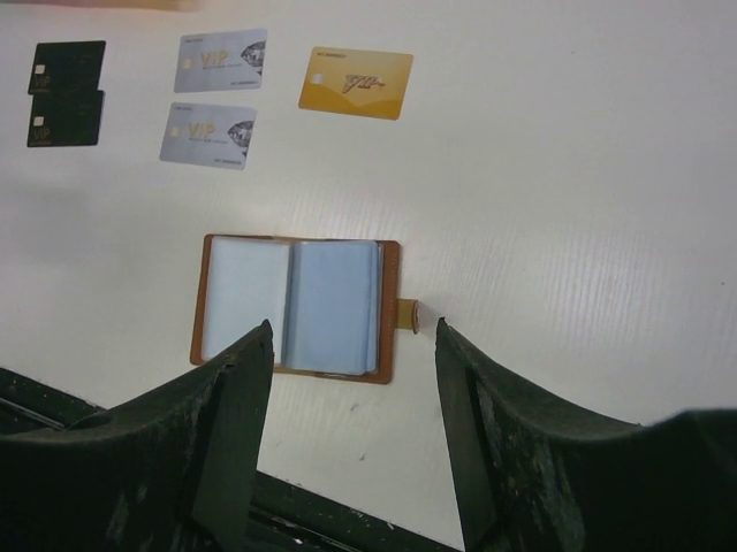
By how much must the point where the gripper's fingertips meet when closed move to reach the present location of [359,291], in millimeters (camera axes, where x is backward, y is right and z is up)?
(-175, -2, 10)

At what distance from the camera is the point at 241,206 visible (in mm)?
368

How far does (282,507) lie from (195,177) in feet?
0.90

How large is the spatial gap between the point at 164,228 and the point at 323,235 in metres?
0.14

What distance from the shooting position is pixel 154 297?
0.38m

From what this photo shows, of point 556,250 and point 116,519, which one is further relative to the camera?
point 556,250

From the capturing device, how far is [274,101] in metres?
0.37

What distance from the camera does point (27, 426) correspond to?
1.307 feet

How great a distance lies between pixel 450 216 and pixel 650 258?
0.13 meters

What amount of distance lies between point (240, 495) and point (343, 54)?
0.34 metres

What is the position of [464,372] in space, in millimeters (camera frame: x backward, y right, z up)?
(-103, 21, -21)

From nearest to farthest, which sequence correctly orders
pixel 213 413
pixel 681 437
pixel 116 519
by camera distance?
pixel 681 437 → pixel 116 519 → pixel 213 413

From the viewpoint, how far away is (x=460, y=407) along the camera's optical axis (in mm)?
110

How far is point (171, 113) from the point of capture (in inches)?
15.58

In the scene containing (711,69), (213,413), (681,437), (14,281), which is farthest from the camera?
(14,281)

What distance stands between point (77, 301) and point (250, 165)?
0.20m

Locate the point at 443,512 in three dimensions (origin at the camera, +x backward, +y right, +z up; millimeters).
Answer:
(-306, 49, -160)

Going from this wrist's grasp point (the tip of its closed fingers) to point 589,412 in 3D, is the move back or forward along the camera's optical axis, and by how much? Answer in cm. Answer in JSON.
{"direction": "back", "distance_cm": 7.0}

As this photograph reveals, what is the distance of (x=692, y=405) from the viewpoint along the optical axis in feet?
0.91

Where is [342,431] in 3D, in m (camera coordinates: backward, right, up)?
(-0.328, -0.021, -0.112)

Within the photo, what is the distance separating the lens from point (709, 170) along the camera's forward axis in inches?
11.36

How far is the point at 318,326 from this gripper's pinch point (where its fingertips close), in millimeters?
183

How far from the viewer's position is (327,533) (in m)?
0.33

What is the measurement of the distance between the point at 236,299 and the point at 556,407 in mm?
296

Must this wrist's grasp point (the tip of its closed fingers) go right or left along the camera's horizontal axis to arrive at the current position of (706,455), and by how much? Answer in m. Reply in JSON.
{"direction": "right", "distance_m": 0.031}

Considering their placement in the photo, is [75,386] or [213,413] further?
[75,386]

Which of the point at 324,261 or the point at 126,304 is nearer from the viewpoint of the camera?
the point at 324,261
